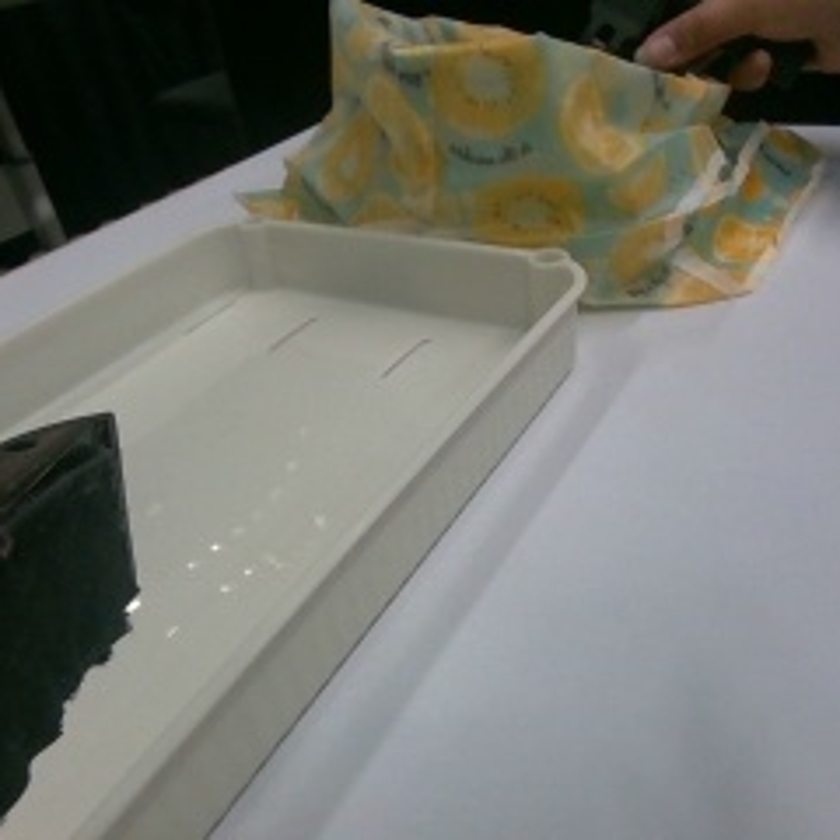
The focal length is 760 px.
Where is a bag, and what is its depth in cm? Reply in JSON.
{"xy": [512, 141], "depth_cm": 31.2}
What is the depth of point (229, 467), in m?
0.283
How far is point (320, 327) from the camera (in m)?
0.363
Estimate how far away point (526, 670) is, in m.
0.199
